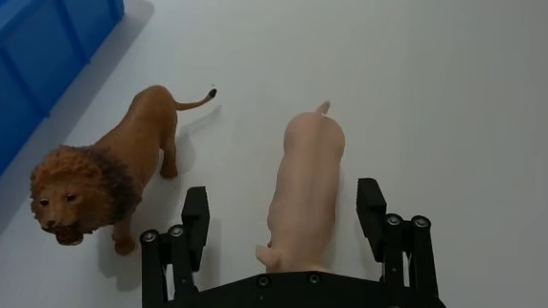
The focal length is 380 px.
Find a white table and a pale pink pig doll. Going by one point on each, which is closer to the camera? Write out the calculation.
White table: at (445, 41), depth ≈ 30.8 cm
Pale pink pig doll: at (308, 175), depth ≈ 17.0 cm
Comparison: 17.0 < 30.8
Answer: pale pink pig doll
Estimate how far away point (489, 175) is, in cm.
22.6
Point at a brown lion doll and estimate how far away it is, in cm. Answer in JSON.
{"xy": [109, 161], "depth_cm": 13.6}
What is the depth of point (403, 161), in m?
0.227
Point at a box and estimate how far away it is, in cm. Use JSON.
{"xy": [34, 12], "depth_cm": 18.5}
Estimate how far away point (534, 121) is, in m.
0.259
